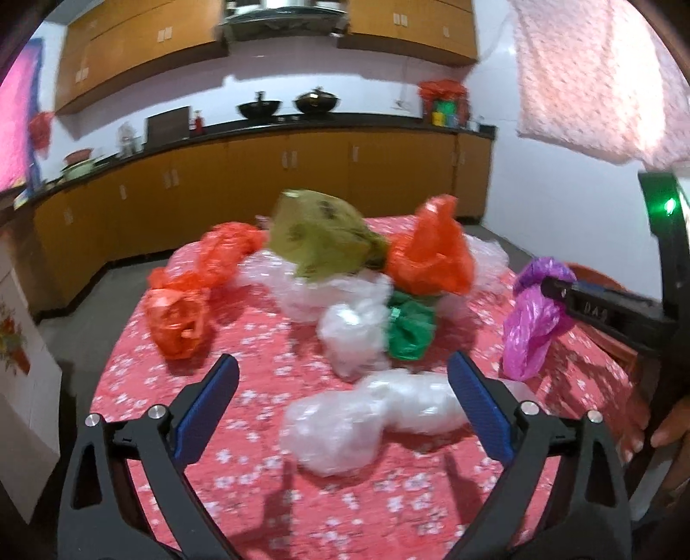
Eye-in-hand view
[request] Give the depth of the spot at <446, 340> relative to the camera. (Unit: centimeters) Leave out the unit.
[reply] 23.2
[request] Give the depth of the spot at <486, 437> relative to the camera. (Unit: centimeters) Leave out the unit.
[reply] 6.6
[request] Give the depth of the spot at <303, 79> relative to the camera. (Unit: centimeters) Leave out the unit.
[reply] 160.9
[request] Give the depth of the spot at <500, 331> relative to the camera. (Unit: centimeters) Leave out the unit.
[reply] 23.7
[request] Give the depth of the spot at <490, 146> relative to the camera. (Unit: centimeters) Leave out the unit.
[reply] 165.3
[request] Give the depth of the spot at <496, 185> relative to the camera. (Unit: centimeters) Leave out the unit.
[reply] 173.2
